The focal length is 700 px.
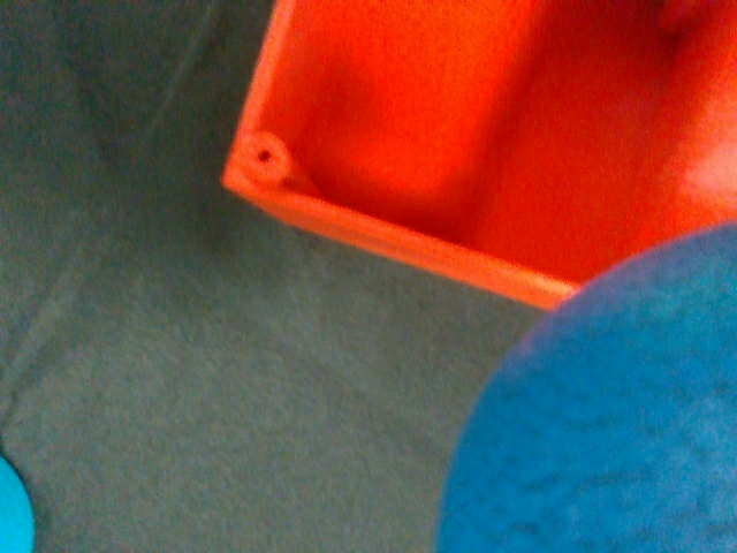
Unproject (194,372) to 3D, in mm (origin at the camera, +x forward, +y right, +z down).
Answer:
(221, -55, 30)

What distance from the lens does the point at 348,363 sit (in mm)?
219

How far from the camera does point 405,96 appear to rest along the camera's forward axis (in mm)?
217

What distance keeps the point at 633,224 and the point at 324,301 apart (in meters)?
0.094

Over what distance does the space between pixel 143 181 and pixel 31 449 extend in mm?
92

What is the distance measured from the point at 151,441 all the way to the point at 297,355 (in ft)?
0.175

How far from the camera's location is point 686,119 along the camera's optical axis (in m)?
0.181

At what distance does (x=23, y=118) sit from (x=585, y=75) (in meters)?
0.176

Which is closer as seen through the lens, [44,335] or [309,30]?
[309,30]

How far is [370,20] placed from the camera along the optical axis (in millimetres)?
217

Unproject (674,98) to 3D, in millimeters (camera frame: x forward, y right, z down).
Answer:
(201, 86, -51)

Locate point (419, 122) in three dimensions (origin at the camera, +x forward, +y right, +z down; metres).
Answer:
(0.217, 0.015, -0.048)

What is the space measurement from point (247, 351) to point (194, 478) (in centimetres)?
4.3

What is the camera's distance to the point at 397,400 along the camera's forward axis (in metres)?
0.218

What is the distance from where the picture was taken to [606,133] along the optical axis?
8.44 inches

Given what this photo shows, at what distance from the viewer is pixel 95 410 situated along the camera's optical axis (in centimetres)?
22.2

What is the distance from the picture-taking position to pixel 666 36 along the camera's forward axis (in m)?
0.214

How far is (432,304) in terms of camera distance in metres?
0.218

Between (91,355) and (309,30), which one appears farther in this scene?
(91,355)

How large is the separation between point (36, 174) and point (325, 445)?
0.411ft

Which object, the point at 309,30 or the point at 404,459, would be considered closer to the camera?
the point at 309,30
